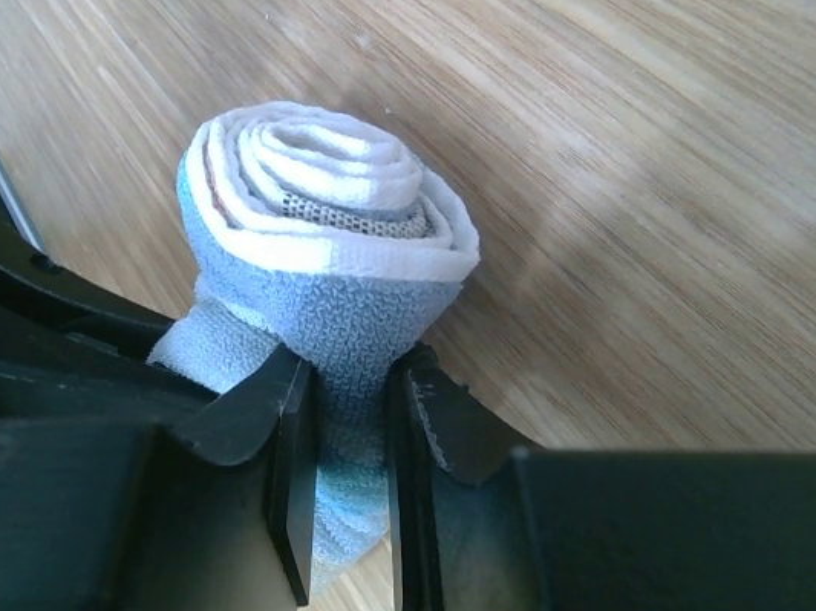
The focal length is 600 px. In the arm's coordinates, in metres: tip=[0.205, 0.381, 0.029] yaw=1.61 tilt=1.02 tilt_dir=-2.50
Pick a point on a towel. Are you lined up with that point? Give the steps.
Towel: at (334, 245)
Spot straight below the gripper: (400, 330)
Error right in the image ≈ 0.025 m (as if seen from straight overhead; perspective puts the point's pixel left of the landing spot)
Error up in the image ≈ 0.026 m
Image right, in the arm's axes = (cos(yaw), sin(yaw)) = (cos(1.61), sin(1.61)) = (-0.039, 0.999)
Image up, in the arm's axes = (-sin(yaw), cos(yaw)) = (-0.999, -0.039)
Move = error right × image right + error up × image up = 0.025 × (-0.039, 0.999) + 0.026 × (-0.999, -0.039) = (-0.027, 0.024) m
Goal = tip + move = (0.205, 0.381) + (-0.027, 0.024) = (0.178, 0.405) m
Distance to move = √((-0.027)² + 0.024²) = 0.036 m
Lined up (within 0.02 m)? 0.036 ≥ 0.02, so no
